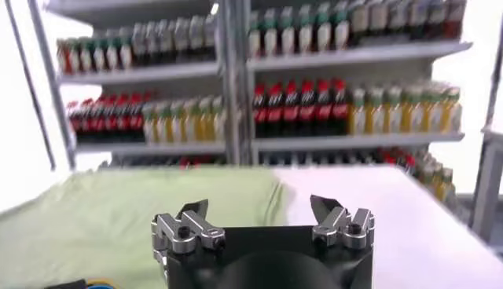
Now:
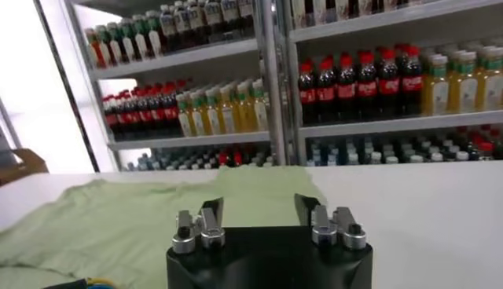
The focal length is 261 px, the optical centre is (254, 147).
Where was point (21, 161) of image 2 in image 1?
out of view
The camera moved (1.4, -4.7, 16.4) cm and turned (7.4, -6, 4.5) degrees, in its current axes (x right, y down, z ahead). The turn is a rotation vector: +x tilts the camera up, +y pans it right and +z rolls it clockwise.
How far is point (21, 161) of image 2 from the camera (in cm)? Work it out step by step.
Match in image 1: out of view, so can't triangulate
Depth ≈ 252.2 cm
